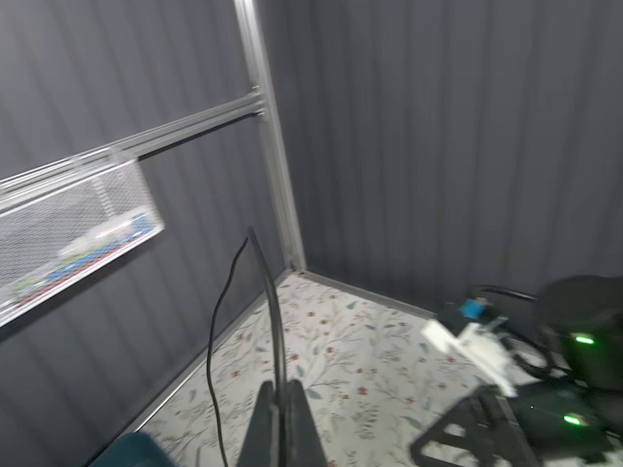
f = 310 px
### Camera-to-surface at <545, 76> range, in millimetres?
Depth: 463 mm.

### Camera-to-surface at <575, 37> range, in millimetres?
Depth: 429 mm.

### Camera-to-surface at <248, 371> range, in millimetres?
Depth: 650 mm.

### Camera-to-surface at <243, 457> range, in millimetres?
Depth: 66 mm.

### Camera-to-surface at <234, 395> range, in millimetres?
Depth: 605 mm.

